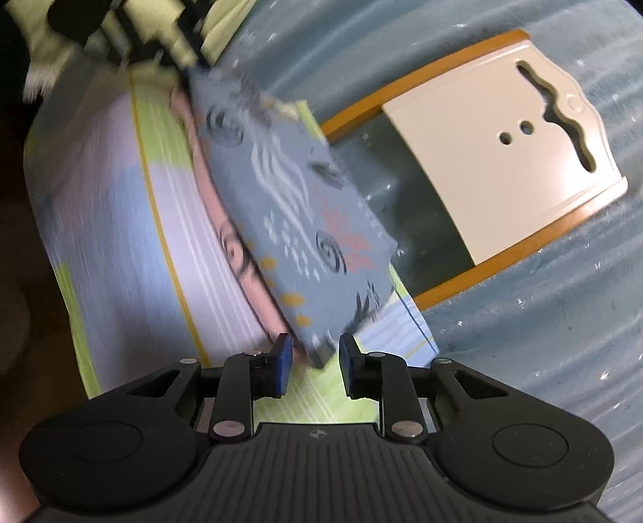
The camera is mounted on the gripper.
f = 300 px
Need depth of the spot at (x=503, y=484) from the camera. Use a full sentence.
The camera sees the spot at (x=503, y=484) at a depth of 1.4 inches.
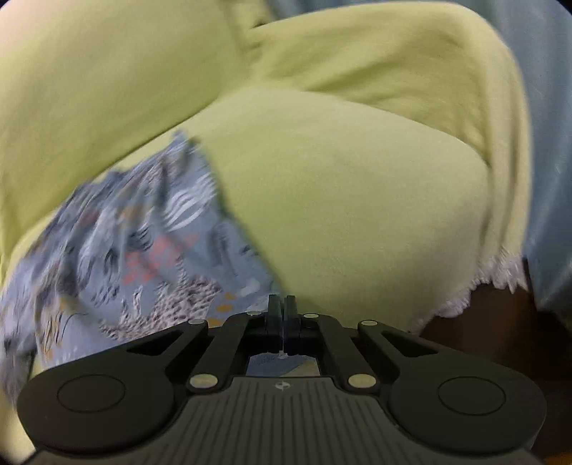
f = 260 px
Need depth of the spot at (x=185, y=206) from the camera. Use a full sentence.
The camera sees the spot at (x=185, y=206) at a depth of 9.6 inches.
